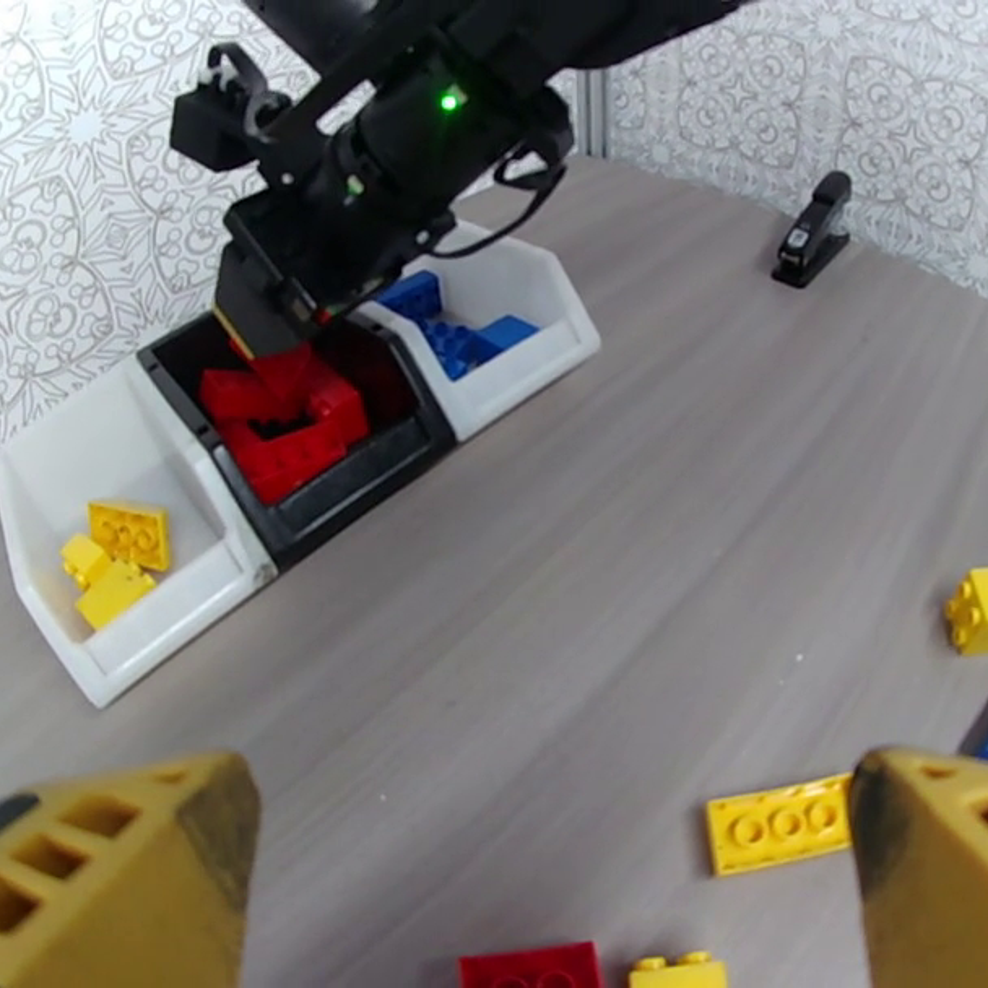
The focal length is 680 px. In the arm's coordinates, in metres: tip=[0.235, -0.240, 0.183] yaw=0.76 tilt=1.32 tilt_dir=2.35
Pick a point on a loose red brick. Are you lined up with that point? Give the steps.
Loose red brick: at (528, 967)
Going straight down, the gripper lands at: (565, 938)
Offset right in the picture ≈ -0.012 m
Offset up in the picture ≈ -0.012 m
Picture right, in the arm's axes = (cos(yaw), sin(yaw)) = (cos(0.76), sin(0.76)) = (0.725, 0.689)
Picture up, in the arm's axes = (-sin(yaw), cos(yaw)) = (-0.689, 0.725)
Move = offset right × picture right + offset up × picture up = -0.012 × (0.725, 0.689) + (-0.012) × (-0.689, 0.725) = (0.000, -0.017) m
Target = tip + move = (0.235, -0.240) + (0.000, -0.017) = (0.235, -0.257) m
Distance to move = √(0.000² + (-0.017)²) = 0.017 m
Lined up (within 0.02 m)? 0.017 < 0.02, so yes
